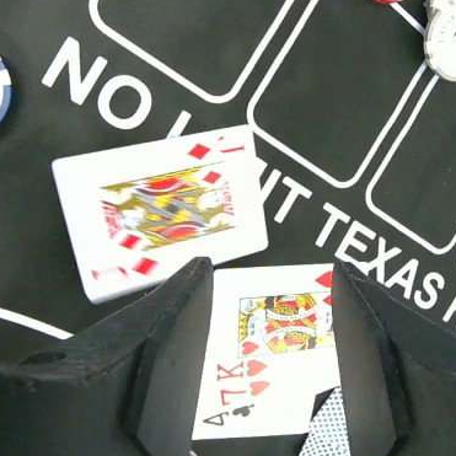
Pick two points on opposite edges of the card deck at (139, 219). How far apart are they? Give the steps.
Physical span ~ 8.8 cm
Endpoints: (68, 233), (259, 196)
Apparent span = sqrt((259 - 68)**2 + (233 - 196)**2) = 195 px
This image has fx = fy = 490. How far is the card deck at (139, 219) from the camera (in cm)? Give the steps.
Distance from the camera = focal length * physical span / apparent span = 490 * 8.8 / 195 = 22.1 cm
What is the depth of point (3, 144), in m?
0.194
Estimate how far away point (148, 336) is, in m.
0.085
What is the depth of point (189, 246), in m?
0.230
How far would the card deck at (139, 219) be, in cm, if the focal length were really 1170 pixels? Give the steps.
Distance from the camera = focal length * physical span / apparent span = 1170 * 8.8 / 195 = 52.8 cm
